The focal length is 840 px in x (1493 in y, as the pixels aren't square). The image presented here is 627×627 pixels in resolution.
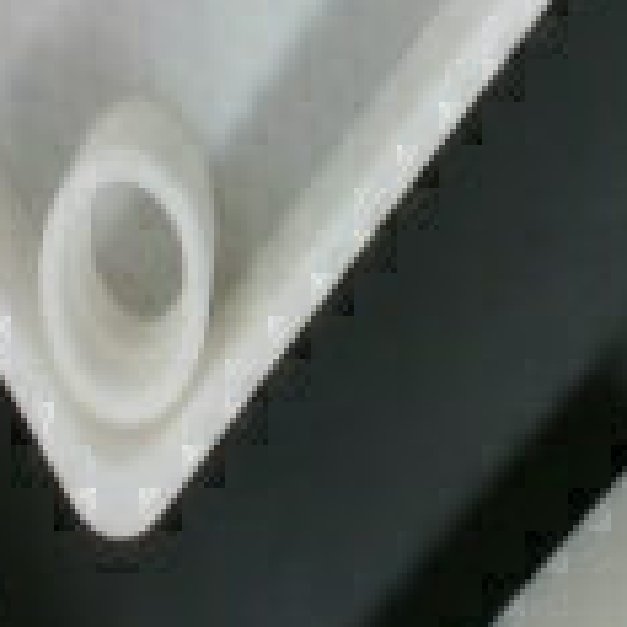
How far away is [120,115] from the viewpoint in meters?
0.182

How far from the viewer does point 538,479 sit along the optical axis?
21.0cm

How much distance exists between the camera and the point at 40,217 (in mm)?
192

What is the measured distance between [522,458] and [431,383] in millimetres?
26

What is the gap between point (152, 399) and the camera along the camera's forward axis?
0.587ft

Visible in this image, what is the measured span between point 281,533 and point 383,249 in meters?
0.048

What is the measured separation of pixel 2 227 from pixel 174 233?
37mm

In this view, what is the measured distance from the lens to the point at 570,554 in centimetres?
20.4

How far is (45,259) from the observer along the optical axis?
176 mm

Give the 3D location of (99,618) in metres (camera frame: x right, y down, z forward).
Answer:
(-0.053, 0.042, 0.212)

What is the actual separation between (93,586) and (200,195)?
0.223 ft

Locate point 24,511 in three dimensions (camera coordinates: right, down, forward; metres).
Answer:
(-0.069, 0.027, 0.206)

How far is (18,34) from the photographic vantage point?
0.183 meters

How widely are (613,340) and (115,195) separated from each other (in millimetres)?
119

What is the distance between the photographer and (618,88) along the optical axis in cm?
19.1

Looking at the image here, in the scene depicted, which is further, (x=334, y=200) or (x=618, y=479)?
(x=618, y=479)

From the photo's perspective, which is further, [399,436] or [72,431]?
[399,436]

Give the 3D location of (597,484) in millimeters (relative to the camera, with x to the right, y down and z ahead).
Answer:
(70, 24, 211)

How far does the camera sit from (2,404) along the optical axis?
200mm

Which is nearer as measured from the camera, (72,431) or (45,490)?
(72,431)
